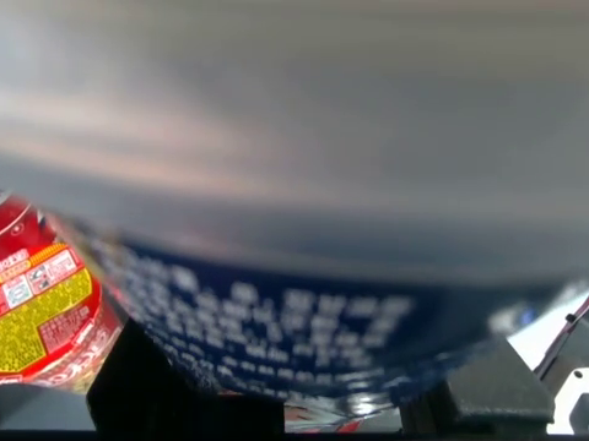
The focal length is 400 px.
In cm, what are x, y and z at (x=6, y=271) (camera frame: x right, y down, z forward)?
(-19.3, 3.4, 25.2)

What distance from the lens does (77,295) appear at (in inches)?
9.67

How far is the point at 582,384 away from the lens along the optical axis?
0.408m

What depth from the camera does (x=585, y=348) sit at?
433 millimetres

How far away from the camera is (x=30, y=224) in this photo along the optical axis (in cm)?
28.1

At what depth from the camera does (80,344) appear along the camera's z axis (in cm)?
23.3

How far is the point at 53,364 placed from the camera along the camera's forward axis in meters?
0.223

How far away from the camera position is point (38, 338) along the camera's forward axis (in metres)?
0.229

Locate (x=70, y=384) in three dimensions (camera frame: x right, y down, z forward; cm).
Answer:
(-15.4, 11.3, 26.0)

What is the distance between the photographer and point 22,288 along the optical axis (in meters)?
0.246

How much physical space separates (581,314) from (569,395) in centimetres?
9.4

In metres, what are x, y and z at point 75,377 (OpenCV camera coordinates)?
(-0.148, 0.107, 0.257)

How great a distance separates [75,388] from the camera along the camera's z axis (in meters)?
0.278
